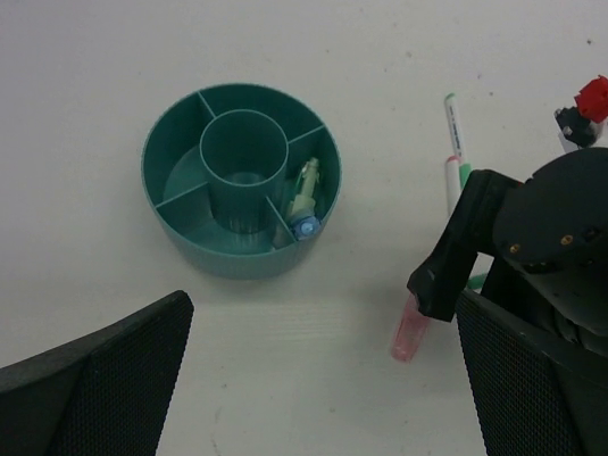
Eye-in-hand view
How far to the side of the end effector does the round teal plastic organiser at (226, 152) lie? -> Approximately 8.3 cm to the left.
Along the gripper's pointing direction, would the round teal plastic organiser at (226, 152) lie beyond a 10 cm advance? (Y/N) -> Y
